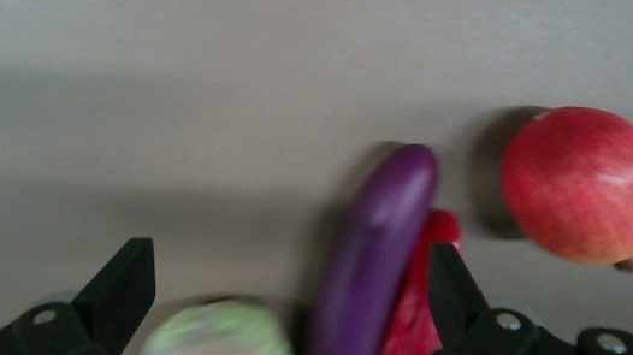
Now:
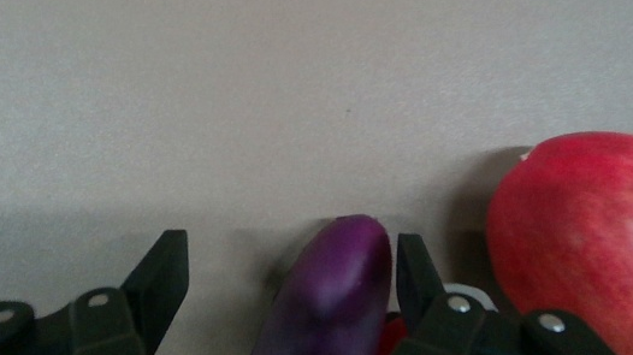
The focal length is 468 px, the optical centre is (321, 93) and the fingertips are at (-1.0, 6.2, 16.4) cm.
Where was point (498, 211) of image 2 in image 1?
[514, 153]
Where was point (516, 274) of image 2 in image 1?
[521, 197]
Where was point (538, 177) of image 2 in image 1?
[546, 137]
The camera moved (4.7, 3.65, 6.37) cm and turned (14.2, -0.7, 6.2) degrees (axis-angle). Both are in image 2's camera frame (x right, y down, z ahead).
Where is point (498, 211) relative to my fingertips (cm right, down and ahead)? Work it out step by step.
Same point in image 1: (514, 153)
Lens distortion: small
Without the rotation = (514, 153) rotated by (-14.2, 0.7, -6.2) degrees = (545, 254)
Shift in x = 545 - 498 = 47 px
Pixels from centre = 545 - 321 = 224 px
Depth = (focal length × move right - pixels from centre × move ahead) / shift = (468 × 4.7 - 224 × 6.37) / 47 = (2199.6 - 1426.88) / 47 = 772.72 / 47 = 16.4 cm
Right of the camera = (x - centre x) × depth / focal length = (498 - 321) × 16.4 / 468 = 6.2 cm
Down from the camera = (y - centre y) × depth / focal length = (211 - 93) × 16.4 / 468 = 4.1 cm
Offset = (right, down, depth) - fingertips = (6.2, 4.1, 16.4) - (-1.0, 6.2, 16.4) = (7.2, -2.1, 0.0) cm
Would closing now pinch that exact spot? no
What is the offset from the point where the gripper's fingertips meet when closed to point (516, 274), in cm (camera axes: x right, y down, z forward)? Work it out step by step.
Same point in image 1: (521, 197)
Lens distortion: small
Without the rotation = (521, 197) rotated by (-14.2, 0.7, -6.2) degrees = (563, 304)
Shift in x = 563 - 516 = 47 px
Pixels from centre = 563 - 321 = 242 px
Depth = (focal length × move right - pixels from centre × move ahead) / shift = (468 × 4.7 - 242 × 6.37) / 47 = (2199.6 - 1541.54) / 47 = 658.06 / 47 = 14.0 cm
Right of the camera = (x - centre x) × depth / focal length = (516 - 321) × 14.0 / 468 = 5.8 cm
Down from the camera = (y - centre y) × depth / focal length = (274 - 93) × 14.0 / 468 = 5.4 cm
Offset = (right, down, depth) - fingertips = (5.8, 5.4, 14.0) - (-1.0, 6.2, 16.4) = (6.8, -0.8, -2.4) cm
Would closing now pinch that exact spot? no
